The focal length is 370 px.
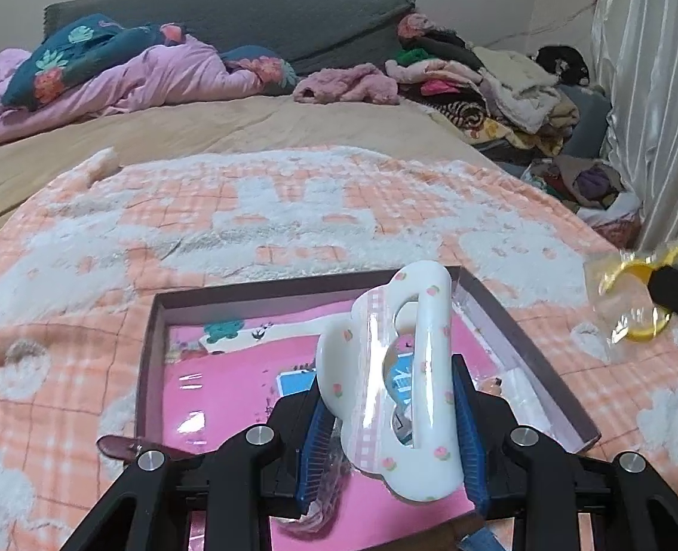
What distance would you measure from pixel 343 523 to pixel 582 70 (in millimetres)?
2268

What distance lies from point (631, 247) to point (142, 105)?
214.8 cm

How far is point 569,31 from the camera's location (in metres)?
1.457

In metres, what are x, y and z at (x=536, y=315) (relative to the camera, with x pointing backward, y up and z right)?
(-0.364, -0.044, 0.217)

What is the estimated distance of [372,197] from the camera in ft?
1.911

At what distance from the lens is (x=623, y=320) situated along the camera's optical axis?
0.124 m

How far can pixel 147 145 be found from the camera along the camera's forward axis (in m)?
0.768

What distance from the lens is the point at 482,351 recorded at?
31.9cm

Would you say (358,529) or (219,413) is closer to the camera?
(358,529)

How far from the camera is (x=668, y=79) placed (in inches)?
37.96

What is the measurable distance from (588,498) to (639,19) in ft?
6.873

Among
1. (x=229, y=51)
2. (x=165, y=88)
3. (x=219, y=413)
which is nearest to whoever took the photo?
(x=219, y=413)

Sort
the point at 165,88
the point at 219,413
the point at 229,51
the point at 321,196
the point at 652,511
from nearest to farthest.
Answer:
the point at 652,511 < the point at 219,413 < the point at 321,196 < the point at 165,88 < the point at 229,51

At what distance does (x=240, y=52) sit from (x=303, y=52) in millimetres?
519

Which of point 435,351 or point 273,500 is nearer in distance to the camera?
point 273,500

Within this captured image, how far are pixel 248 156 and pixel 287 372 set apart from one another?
530mm

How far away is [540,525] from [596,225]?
4.992 feet

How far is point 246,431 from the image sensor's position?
8.1 centimetres

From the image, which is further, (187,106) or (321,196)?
(187,106)

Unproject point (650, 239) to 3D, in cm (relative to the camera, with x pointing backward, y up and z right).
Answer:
(-120.1, 16.9, 137.4)

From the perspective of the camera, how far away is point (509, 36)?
1.794 m

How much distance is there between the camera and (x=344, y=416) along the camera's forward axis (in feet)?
0.302

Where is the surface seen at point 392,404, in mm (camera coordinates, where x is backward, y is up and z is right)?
(-90, -33, 13)
